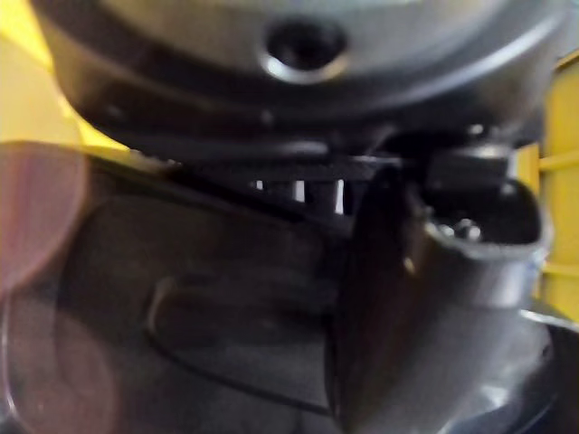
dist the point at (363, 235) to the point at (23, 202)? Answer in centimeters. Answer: 14 cm.
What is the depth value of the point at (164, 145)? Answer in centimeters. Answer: 5 cm.
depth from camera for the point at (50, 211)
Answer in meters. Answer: 0.11 m.
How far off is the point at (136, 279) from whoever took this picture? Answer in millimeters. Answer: 112 mm.
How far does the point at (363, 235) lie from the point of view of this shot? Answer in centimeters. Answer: 7 cm.
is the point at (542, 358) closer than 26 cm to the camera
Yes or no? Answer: Yes.
